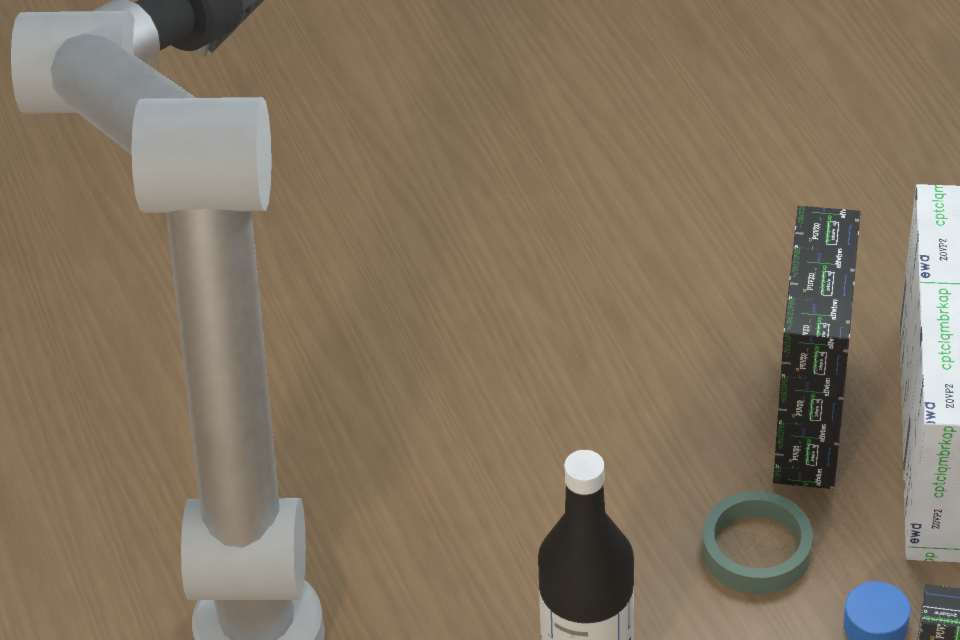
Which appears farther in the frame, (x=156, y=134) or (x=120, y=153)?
(x=120, y=153)

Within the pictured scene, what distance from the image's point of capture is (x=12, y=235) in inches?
100.09

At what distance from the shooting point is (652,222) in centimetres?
251.8

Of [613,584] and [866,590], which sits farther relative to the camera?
[866,590]

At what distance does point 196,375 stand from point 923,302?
638 mm

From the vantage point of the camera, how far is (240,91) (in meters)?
2.675

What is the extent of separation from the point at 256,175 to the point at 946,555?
2.431 ft

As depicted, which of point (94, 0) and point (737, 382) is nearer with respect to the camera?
point (737, 382)

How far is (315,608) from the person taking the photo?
2171 mm

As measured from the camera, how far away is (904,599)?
2.162 meters

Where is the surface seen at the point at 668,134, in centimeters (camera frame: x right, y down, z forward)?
(19.3, -19.0, 260.4)

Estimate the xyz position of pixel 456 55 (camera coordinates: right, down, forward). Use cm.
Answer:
(-2.5, -28.1, 270.0)

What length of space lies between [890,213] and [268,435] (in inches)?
30.73

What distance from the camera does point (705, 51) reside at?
2.688 metres

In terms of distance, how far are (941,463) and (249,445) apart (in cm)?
58.0

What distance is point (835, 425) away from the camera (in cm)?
221.5

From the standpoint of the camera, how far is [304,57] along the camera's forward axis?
2.707 m
